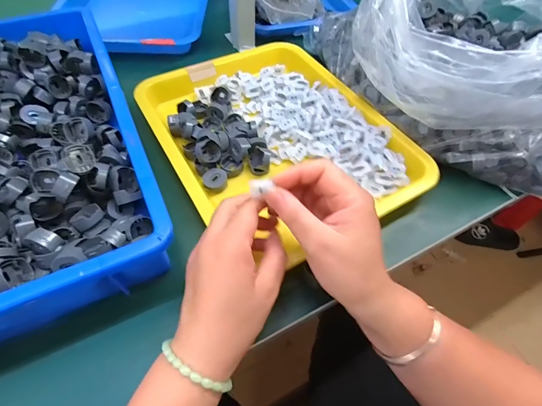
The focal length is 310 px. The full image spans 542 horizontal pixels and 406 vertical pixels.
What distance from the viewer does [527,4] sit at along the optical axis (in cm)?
50.9

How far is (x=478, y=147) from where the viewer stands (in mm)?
376

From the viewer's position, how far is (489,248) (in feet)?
3.81

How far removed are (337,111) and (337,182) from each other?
0.642 ft

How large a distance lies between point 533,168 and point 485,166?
48 millimetres

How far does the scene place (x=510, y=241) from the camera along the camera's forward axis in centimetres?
116.4

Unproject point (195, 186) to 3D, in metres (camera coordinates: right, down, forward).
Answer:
(-0.079, -0.017, 0.325)

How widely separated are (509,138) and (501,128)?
0.052ft

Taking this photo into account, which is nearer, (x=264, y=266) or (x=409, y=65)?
(x=264, y=266)

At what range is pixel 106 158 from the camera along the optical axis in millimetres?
308

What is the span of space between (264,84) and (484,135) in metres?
0.29

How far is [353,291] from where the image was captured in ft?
0.77

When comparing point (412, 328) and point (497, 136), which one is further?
point (497, 136)

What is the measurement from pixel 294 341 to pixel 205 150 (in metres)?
0.74

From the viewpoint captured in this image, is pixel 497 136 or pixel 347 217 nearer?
pixel 347 217

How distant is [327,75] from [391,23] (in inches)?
4.97

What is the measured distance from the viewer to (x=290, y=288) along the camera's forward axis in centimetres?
29.3

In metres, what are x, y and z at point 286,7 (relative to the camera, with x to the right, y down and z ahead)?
(0.027, -0.346, 0.546)

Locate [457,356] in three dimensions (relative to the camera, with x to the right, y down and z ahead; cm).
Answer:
(15.2, 12.6, 25.4)

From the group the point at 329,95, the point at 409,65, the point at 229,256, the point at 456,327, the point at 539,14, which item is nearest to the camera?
the point at 229,256

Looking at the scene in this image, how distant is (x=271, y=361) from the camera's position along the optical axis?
0.92 metres

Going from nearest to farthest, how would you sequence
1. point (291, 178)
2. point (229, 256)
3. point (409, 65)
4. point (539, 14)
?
point (229, 256)
point (291, 178)
point (409, 65)
point (539, 14)

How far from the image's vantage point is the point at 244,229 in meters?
0.23
